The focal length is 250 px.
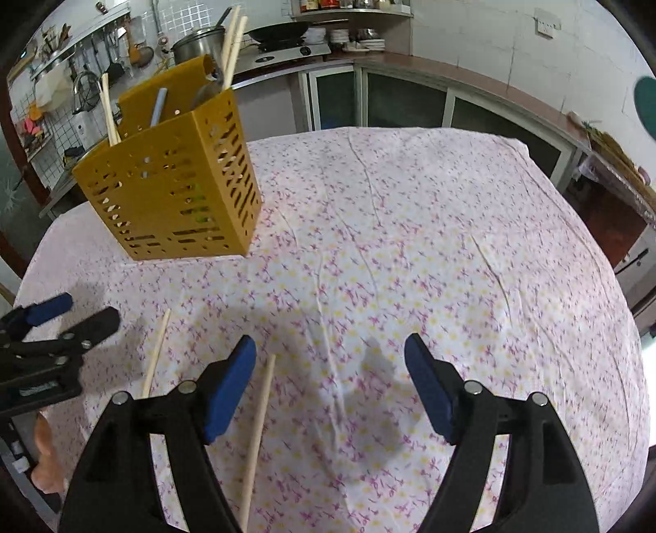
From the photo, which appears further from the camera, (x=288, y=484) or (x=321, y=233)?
(x=321, y=233)

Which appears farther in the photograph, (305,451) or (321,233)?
(321,233)

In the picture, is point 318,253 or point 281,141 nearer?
point 318,253

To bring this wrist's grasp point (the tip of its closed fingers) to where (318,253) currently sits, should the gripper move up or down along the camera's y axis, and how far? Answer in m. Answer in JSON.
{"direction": "up", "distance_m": 0.049}

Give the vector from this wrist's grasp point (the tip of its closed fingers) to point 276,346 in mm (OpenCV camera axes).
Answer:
(-36, 15, 33)

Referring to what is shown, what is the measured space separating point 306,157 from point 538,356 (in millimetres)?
324

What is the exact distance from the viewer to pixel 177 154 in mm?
132

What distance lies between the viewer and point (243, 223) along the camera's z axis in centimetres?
20.7

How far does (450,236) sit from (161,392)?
27.0cm

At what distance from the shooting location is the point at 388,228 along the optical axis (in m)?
0.22

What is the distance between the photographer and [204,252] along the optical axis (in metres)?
0.21

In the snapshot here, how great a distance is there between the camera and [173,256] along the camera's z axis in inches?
8.48

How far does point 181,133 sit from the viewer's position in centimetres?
12.1

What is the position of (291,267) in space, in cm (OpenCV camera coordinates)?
(-2.9, -0.2, 20.0)

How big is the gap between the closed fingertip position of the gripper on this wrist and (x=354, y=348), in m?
0.04

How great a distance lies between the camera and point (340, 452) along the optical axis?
0.393ft

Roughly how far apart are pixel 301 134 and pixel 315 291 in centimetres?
26.7

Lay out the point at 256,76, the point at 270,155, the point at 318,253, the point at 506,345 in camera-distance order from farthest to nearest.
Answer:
the point at 256,76
the point at 270,155
the point at 318,253
the point at 506,345

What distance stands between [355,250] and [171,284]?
0.17 m

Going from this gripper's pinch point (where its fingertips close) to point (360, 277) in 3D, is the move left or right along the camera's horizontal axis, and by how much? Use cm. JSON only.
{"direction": "right", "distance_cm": 2.2}

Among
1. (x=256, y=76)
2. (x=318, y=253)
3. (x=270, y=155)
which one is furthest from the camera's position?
(x=256, y=76)

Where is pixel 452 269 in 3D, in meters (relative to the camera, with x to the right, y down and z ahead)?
(0.099, 0.000, 0.185)

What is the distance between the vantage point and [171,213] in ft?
0.57

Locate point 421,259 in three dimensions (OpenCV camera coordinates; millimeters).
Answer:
(74, -8, 193)

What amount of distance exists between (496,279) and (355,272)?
0.12 m

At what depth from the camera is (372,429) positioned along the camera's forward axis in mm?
127

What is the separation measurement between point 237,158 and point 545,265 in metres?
0.30
